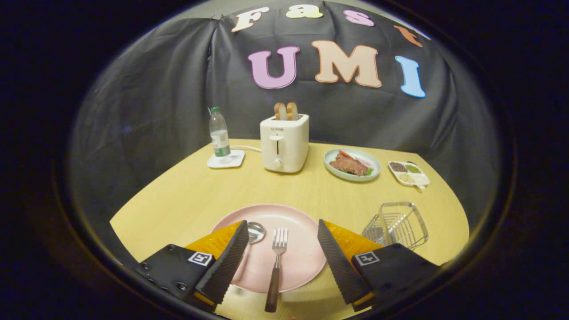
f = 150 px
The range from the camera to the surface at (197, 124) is 77.4 cm.
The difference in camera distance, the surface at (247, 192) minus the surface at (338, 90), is -21.0 cm.
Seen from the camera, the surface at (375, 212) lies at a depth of 28.3 cm.
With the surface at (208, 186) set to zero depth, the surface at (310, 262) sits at -20.4 cm.
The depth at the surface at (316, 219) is 28.6 cm.
